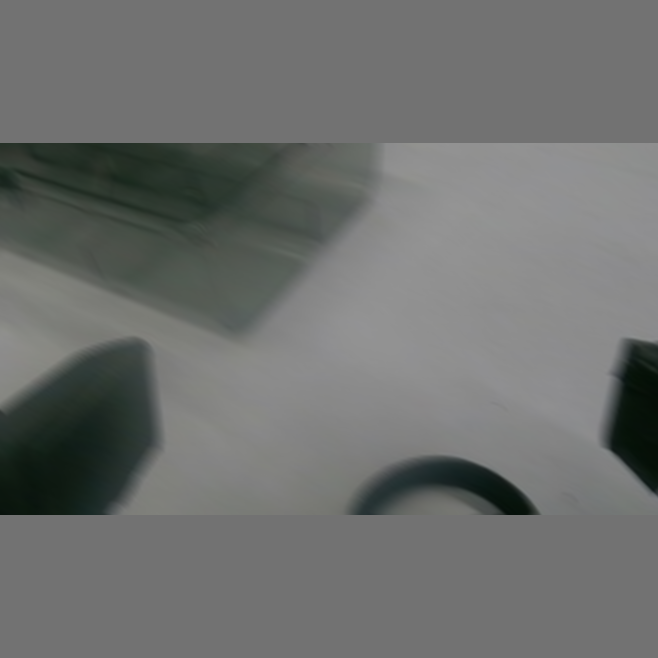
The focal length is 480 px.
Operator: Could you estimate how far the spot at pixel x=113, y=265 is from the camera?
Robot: 0.188 m or so.
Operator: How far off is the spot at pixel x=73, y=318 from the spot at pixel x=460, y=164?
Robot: They're about 0.204 m apart.
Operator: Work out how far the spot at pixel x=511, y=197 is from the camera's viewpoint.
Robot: Roughly 0.234 m.
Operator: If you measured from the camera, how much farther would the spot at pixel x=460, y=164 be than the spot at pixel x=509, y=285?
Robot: That's about 0.072 m.
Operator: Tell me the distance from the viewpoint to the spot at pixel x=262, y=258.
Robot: Roughly 0.169 m.
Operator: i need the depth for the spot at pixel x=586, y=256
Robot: It's 0.198 m away.
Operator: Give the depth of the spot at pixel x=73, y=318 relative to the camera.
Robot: About 0.186 m.
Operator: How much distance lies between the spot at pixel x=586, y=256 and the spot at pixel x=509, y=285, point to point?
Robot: 0.041 m
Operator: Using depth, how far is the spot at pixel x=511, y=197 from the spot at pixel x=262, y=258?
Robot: Estimated: 0.136 m.
